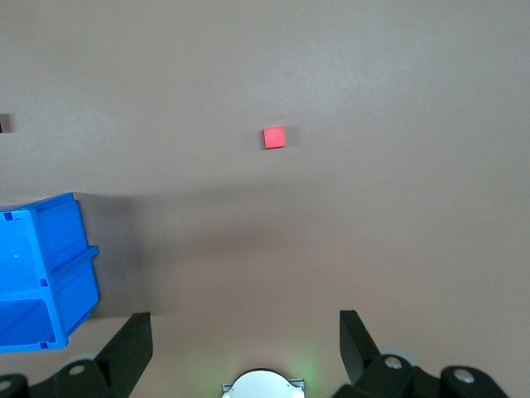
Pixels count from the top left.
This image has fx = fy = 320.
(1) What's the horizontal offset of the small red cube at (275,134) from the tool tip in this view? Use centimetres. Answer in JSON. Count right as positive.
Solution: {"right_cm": 3.0}
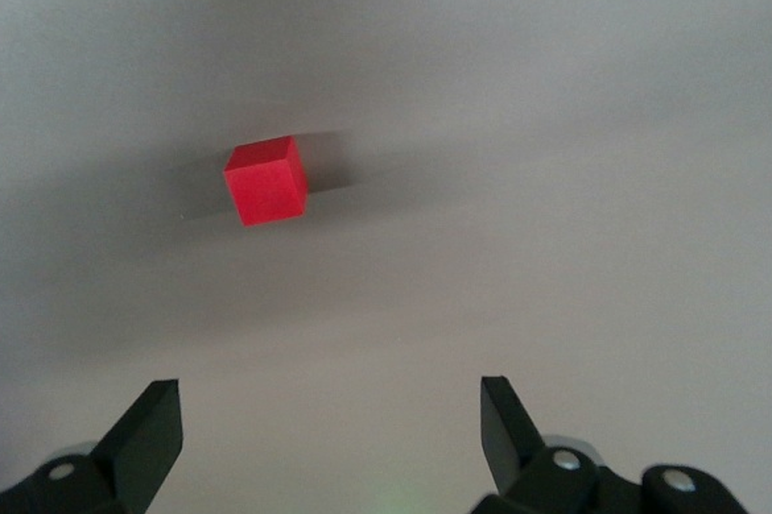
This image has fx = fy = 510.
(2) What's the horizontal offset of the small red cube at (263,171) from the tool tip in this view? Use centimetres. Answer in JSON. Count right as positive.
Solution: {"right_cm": -4.1}
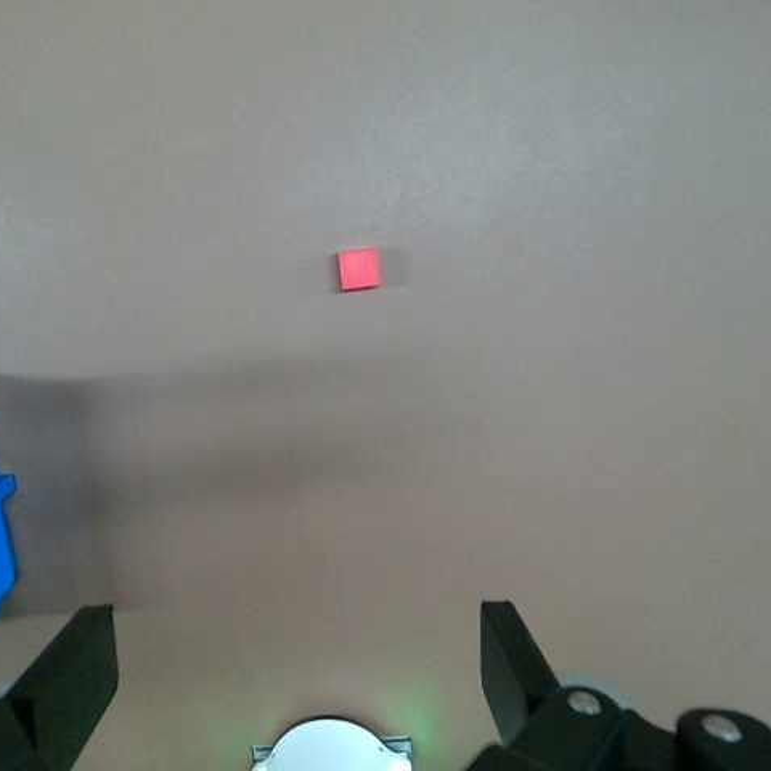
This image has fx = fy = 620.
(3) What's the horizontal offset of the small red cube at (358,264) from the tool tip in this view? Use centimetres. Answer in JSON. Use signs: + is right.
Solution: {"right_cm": 3.3}
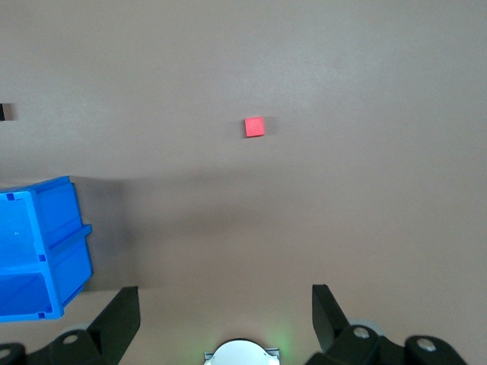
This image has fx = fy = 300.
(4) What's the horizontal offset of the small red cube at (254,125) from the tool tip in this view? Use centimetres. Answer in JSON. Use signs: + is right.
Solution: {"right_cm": 3.3}
